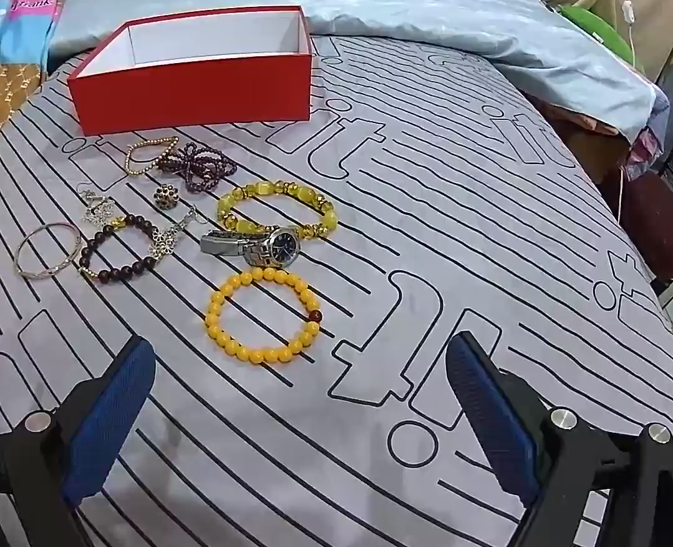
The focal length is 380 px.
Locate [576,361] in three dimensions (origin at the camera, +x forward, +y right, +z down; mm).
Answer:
(214, 158, 61)

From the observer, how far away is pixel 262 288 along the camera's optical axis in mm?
230

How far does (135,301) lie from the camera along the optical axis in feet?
0.70

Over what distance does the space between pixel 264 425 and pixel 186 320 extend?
3.02 inches

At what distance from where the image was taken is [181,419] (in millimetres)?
176

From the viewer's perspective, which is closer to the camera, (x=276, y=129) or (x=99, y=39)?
(x=276, y=129)

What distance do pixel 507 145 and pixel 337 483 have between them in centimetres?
33.0

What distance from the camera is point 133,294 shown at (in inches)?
8.48

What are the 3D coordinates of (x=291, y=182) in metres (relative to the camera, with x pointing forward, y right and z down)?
(0.288, -0.034, -0.069)

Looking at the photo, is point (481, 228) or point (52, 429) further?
point (481, 228)

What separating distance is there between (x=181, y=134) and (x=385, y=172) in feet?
0.61

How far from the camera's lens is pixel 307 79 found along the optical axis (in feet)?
0.99

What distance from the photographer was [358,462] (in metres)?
0.17

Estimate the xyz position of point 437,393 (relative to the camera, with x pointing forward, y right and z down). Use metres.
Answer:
(0.198, 0.055, 0.065)

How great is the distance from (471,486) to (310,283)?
0.494 ft

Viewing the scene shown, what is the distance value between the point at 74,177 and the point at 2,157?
0.415 feet

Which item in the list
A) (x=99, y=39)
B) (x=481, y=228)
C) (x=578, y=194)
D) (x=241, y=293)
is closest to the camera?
(x=241, y=293)

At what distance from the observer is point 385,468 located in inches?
6.80

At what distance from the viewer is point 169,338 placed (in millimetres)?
202

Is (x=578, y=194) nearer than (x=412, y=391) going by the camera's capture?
No

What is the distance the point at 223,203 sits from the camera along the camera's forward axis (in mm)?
262

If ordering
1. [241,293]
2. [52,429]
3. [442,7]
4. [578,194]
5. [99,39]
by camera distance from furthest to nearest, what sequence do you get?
[442,7], [99,39], [578,194], [241,293], [52,429]

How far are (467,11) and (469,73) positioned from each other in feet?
0.89
